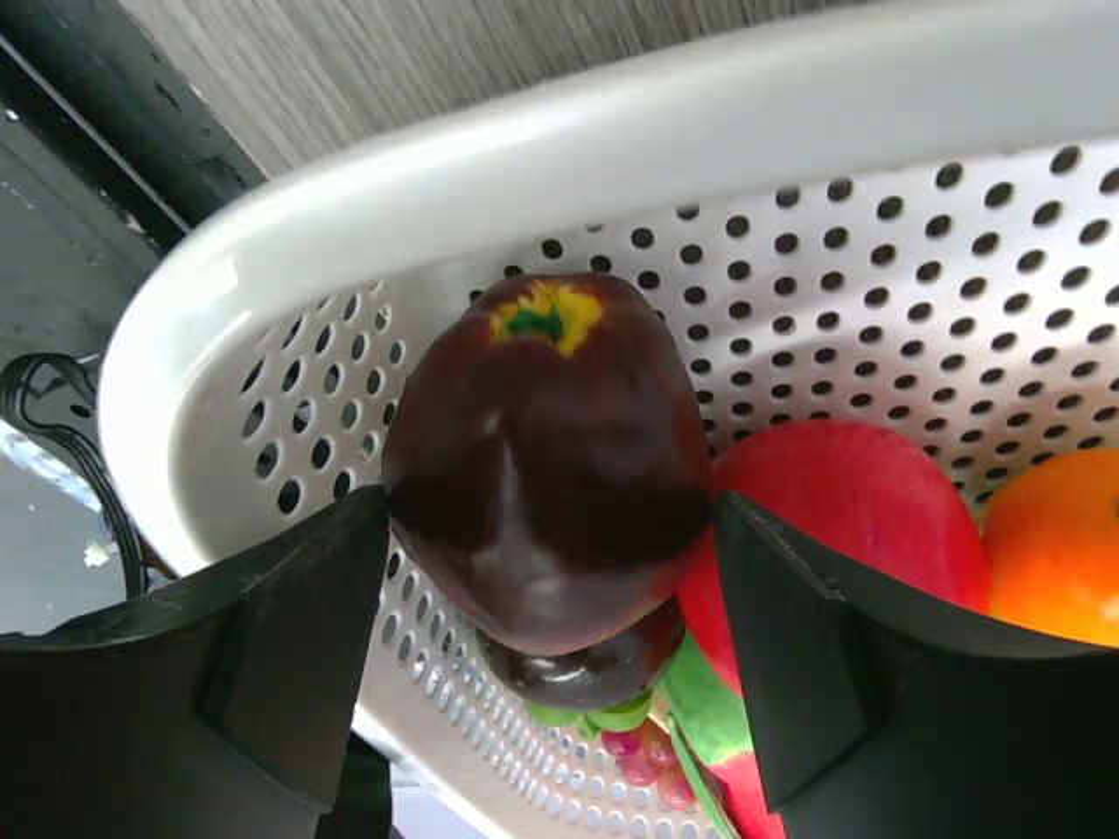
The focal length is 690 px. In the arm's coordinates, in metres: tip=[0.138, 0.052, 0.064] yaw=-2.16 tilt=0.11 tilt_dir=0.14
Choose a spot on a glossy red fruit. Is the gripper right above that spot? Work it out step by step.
Glossy red fruit: at (546, 464)
Going straight down, the gripper lands at: (549, 501)
Offset right in the picture ≈ 0.001 m
Offset up in the picture ≈ 0.022 m
Picture right, in the arm's axes = (cos(yaw), sin(yaw)) = (cos(-2.16), sin(-2.16)) = (-0.556, -0.831)
Picture up, in the arm's axes = (-sin(yaw), cos(yaw)) = (0.831, -0.556)
Move = offset right × picture right + offset up × picture up = 0.001 × (-0.556, -0.831) + 0.022 × (0.831, -0.556) = (0.018, -0.013) m
New position = tip + move = (0.138, 0.052) + (0.018, -0.013) = (0.156, 0.039) m
Length of the move = √(0.018² + (-0.013)²) = 0.022 m
Lined up (within 0.02 m)? 0.022 ≥ 0.02, so no
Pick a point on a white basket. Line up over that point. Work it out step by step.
White basket: at (934, 298)
Going straight down, the gripper lands at: (549, 501)
Offset right in the picture ≈ 0.087 m
Offset up in the picture ≈ 0.025 m
Picture right, in the arm's axes = (cos(yaw), sin(yaw)) = (cos(-2.16), sin(-2.16)) = (-0.556, -0.831)
Picture up, in the arm's axes = (-sin(yaw), cos(yaw)) = (0.831, -0.556)
Move = offset right × picture right + offset up × picture up = 0.087 × (-0.556, -0.831) + 0.025 × (0.831, -0.556) = (-0.028, -0.086) m
New position = tip + move = (0.138, 0.052) + (-0.028, -0.086) = (0.110, -0.034) m
Length of the move = √((-0.028)² + (-0.086)²) = 0.090 m
Lined up already (within 0.02 m)? 0.090 ≥ 0.02, so no
